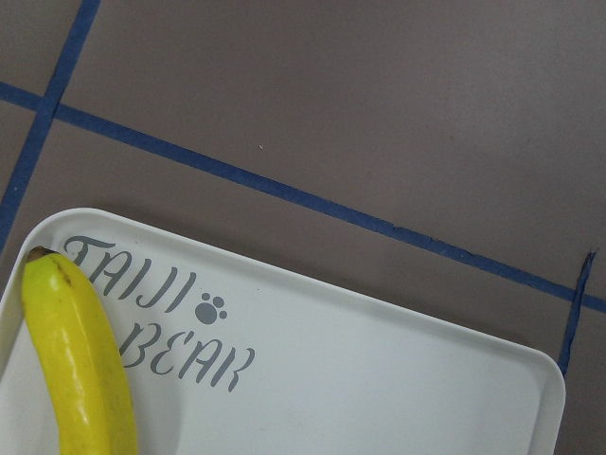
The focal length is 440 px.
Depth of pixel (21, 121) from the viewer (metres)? 0.260 metres
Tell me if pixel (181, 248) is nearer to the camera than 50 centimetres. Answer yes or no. yes
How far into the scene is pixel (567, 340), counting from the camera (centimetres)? 34.4 centimetres
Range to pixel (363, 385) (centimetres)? 30.0 centimetres
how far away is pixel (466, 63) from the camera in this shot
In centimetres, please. 33.3 centimetres
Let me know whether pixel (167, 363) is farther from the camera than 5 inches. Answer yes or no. yes
